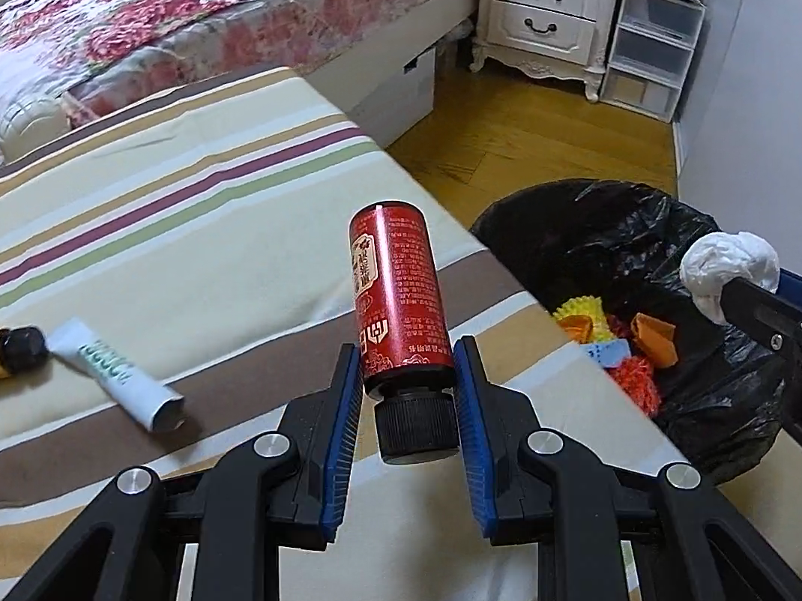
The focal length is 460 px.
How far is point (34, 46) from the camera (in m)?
0.475
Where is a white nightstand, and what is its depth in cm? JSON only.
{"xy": [551, 10], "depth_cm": 149.2}
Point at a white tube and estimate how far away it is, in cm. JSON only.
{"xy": [120, 374], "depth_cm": 14.9}
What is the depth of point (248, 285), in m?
0.201
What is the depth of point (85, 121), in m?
0.426
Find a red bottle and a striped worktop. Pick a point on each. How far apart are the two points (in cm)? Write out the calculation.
Red bottle: pixel (399, 299), depth: about 11.4 cm
Striped worktop: pixel (161, 228), depth: about 22.7 cm
Difference in the image plane: about 13.5 cm
Depth difference = 22.7 - 11.4 = 11.3 cm
Distance = sqrt(difference in the image plane^2 + depth difference^2) = sqrt(13.5^2 + 11.3^2) = 17.6 cm
